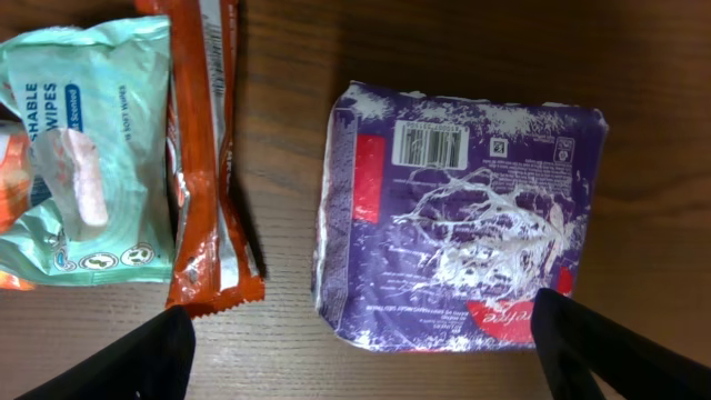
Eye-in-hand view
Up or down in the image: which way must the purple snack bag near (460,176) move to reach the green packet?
Up
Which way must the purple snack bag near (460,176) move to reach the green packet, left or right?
Left
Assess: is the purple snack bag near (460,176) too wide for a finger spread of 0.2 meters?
No
